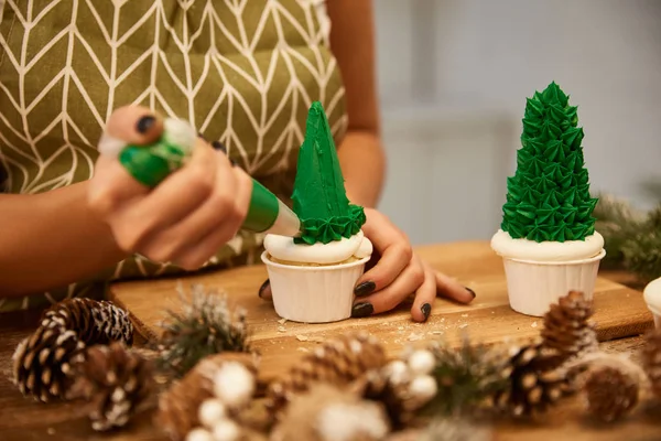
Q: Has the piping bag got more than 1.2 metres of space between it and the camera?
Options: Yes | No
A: No
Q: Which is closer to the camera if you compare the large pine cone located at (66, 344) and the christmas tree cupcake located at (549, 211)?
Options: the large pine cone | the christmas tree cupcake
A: the large pine cone
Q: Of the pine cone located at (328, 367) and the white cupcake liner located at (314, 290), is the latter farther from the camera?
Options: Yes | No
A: Yes
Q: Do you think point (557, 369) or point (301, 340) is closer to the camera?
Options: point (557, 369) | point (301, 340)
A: point (557, 369)
